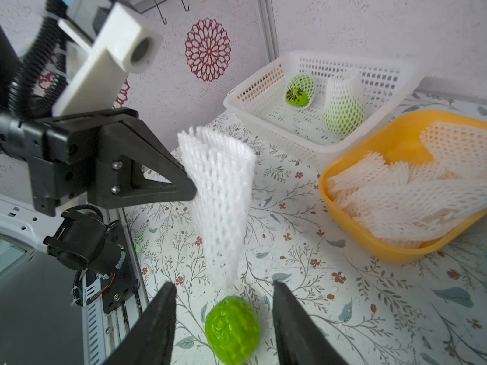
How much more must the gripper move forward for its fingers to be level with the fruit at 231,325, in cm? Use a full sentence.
To be level with the fruit at 231,325, the gripper must still advance 9.1 cm.
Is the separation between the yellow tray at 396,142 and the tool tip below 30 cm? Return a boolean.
False
